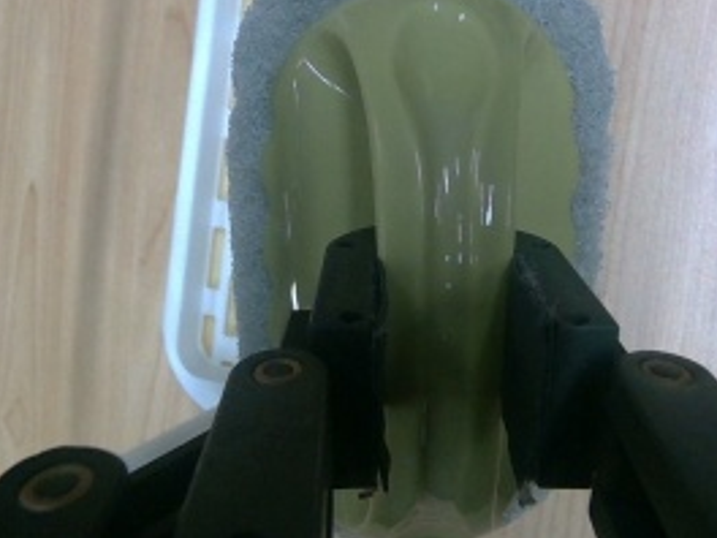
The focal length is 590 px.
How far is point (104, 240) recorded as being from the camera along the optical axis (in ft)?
0.789

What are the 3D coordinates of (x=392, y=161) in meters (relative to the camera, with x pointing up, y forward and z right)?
(0.017, 0.094, 0.006)

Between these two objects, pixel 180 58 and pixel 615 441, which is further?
pixel 180 58

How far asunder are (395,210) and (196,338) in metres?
0.139

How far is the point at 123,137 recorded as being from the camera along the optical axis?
23.4 cm

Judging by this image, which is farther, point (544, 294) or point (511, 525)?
point (511, 525)

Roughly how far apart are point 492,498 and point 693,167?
13.2 centimetres

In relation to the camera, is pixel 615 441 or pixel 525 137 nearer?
pixel 615 441

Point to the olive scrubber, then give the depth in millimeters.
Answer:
(425, 164), 93 millimeters

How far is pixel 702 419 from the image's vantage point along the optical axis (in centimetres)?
6.2

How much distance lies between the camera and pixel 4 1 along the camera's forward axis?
0.247m

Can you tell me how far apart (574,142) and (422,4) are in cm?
4.1

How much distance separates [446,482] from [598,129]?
3.21 inches

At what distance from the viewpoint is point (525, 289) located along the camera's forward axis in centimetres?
8.7

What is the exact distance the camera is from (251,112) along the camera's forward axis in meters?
0.127

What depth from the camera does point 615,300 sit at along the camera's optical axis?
0.611 feet

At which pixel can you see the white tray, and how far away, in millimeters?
(202, 207), 206 millimeters

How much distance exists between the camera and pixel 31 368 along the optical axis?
0.842 feet

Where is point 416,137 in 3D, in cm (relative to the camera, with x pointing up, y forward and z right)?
(2.1, 9.3, 0.9)
